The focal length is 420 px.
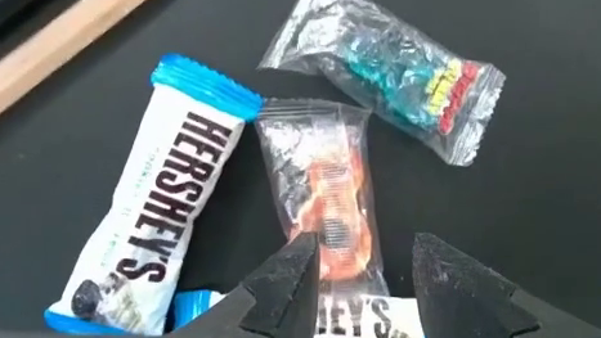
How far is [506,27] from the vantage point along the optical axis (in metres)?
0.150

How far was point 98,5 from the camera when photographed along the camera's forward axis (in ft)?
0.470

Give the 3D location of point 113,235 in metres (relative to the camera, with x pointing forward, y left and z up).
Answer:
(0.123, 0.053, -0.019)

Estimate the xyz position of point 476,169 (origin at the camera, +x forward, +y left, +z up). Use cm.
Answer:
(14.4, -6.3, 0.0)

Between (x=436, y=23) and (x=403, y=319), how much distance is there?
104 millimetres

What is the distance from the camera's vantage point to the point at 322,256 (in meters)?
0.129

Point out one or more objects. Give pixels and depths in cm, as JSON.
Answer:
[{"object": "orange-and-silver sweet", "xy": [328, 198], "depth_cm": 13.2}, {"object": "blue-and-white bar", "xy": [162, 230], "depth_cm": 12.4}]

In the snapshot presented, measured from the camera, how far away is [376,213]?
0.141m

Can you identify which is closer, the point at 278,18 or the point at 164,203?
the point at 164,203

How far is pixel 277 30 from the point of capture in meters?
0.146

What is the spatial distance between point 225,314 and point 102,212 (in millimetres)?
90

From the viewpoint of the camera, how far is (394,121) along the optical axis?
13.8 cm

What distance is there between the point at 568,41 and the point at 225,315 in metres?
0.158

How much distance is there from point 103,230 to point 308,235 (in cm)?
6.3

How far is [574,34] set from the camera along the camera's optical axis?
0.494ft

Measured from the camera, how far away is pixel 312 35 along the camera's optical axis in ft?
0.446
